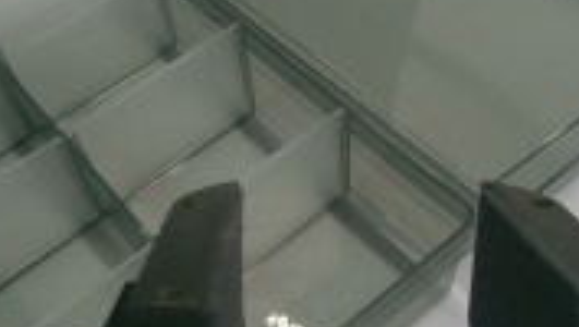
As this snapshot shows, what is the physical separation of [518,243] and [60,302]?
0.17 metres

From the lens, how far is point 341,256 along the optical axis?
0.715ft

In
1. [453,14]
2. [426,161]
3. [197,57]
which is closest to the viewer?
[426,161]

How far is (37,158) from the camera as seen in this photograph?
0.20 metres

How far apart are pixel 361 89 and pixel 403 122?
0.02 meters

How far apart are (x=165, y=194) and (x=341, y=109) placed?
0.07 meters

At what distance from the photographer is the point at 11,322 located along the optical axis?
0.704ft

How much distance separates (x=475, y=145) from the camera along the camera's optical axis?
23.8 centimetres

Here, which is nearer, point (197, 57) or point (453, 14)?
point (197, 57)

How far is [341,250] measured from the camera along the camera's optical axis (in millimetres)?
219

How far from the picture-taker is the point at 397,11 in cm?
28.1

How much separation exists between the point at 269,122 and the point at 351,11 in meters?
0.06

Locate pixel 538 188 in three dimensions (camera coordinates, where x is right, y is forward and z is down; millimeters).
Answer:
(79, 225, 8)

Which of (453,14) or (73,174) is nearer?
(73,174)

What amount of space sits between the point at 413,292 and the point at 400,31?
133 millimetres

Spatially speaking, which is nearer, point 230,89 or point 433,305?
point 433,305

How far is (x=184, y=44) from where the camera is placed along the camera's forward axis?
279 mm

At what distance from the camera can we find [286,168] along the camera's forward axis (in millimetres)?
200

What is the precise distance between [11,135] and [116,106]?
0.06 m

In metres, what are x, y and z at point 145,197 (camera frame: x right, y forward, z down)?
(-0.048, 0.237, 0.012)

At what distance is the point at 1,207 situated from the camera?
202 millimetres

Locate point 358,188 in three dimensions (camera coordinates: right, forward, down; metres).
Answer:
(0.022, 0.224, 0.008)

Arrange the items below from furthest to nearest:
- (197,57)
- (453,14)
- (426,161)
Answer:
(453,14) → (197,57) → (426,161)
